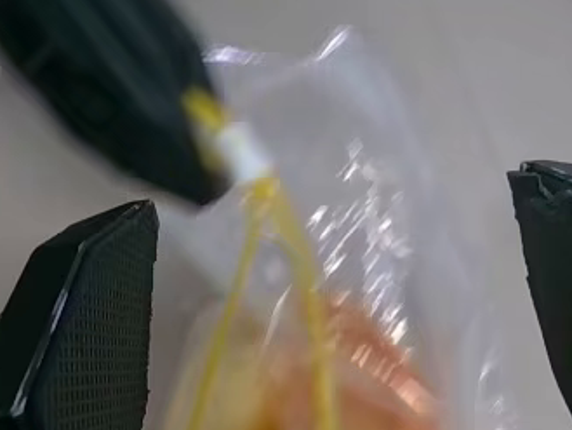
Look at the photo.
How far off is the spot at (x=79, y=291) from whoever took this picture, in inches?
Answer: Approximately 2.9 in.
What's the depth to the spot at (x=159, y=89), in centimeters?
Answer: Approximately 14.0 cm.
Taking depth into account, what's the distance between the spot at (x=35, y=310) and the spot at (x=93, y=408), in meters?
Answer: Approximately 0.013 m.
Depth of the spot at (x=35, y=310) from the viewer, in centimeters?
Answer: Approximately 7.0 cm.
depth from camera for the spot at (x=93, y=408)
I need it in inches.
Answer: Approximately 2.9 in.
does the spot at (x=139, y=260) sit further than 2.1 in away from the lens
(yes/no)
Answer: Yes.
